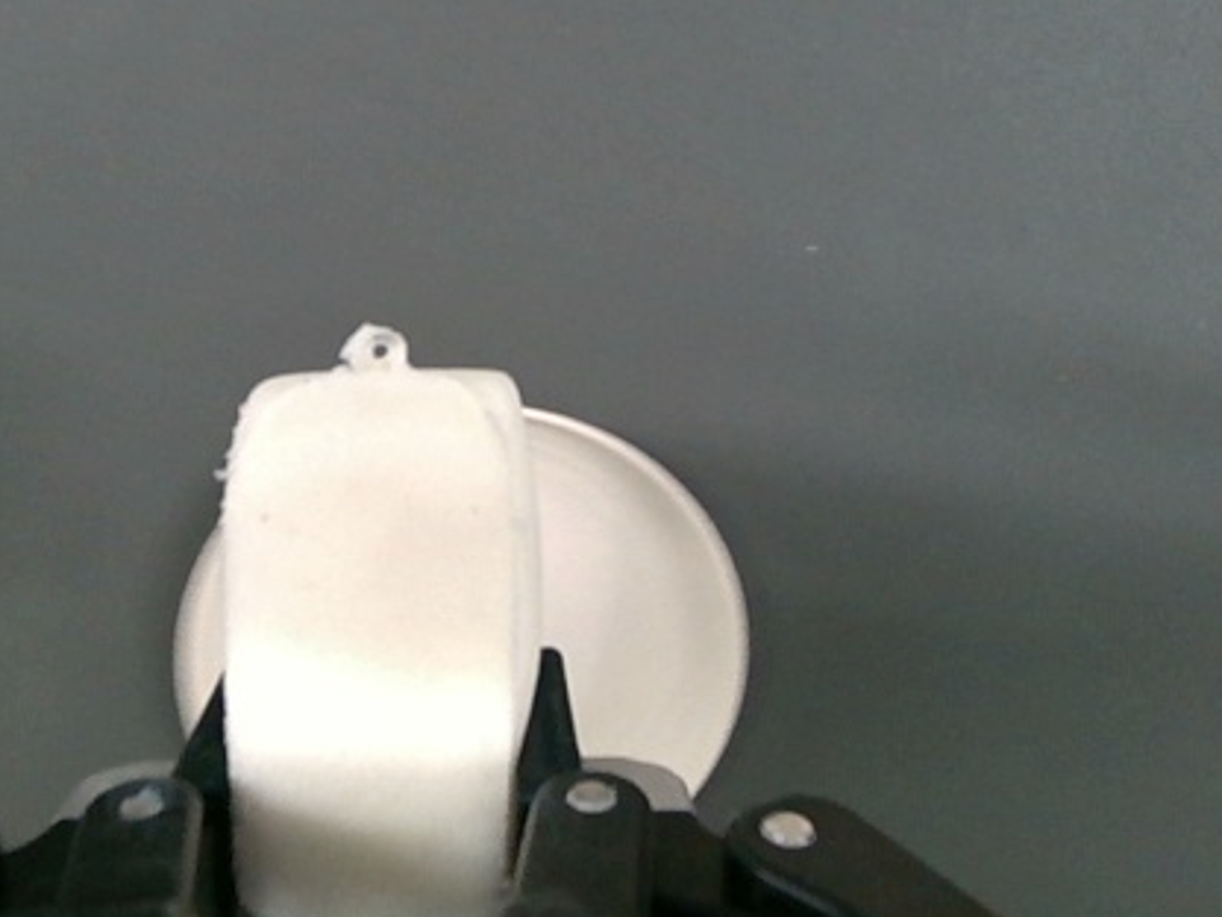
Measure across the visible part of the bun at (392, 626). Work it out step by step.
Real span ≈ 3.9 cm
Edge pixels: (223, 630), (535, 624)
Span in pixels = √((535 - 223)² + (630 - 624)²) = 312 px
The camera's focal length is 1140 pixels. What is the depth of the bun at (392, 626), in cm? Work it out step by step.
Depth = focal length · real span / span in pixels = 1140 · 3.9 / 312 = 14.2 cm
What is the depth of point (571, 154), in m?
0.39
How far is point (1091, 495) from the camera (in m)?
0.43
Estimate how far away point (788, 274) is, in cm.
40.2
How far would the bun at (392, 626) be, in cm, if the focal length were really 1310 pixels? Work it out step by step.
Depth = focal length · real span / span in pixels = 1310 · 3.9 / 312 = 16.4 cm
